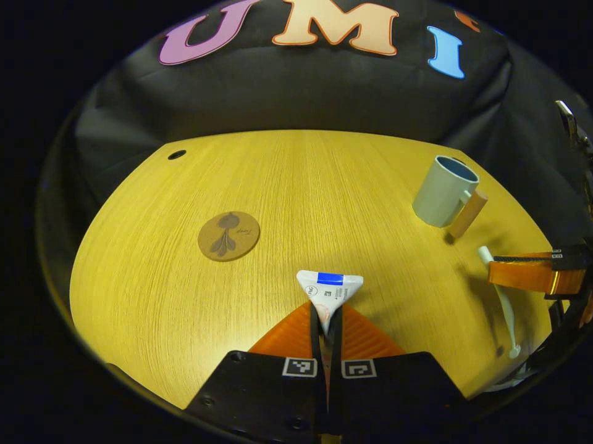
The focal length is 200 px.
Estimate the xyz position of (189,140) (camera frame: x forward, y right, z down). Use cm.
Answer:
(51.1, -35.0, -28.5)

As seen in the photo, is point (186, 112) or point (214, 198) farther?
point (186, 112)

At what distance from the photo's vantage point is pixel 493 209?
26.9 centimetres

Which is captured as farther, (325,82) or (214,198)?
(325,82)

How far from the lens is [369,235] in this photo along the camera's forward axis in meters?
0.228

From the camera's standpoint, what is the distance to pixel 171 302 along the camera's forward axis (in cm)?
16.7

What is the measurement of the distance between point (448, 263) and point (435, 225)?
0.233 ft

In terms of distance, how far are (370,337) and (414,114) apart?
2.226 feet

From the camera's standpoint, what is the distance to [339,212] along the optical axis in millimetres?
259

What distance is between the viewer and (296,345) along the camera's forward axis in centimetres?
8.3

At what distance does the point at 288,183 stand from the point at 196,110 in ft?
1.442

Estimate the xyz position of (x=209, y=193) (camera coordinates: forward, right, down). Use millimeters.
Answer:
(301, -145, -53)

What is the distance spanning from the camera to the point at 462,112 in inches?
16.04

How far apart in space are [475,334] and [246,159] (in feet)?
1.628

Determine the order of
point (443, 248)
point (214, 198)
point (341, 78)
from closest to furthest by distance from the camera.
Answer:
point (443, 248), point (214, 198), point (341, 78)

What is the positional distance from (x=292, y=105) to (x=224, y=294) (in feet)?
1.785

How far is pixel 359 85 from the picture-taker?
412 mm

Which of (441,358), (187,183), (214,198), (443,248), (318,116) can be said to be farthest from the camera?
(318,116)

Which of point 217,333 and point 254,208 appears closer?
point 217,333

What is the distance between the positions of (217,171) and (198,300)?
27.5 cm

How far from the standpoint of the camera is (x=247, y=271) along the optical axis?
0.654ft

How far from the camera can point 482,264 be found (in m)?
0.180

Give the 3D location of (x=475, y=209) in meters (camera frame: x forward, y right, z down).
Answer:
(0.153, 0.196, -0.018)
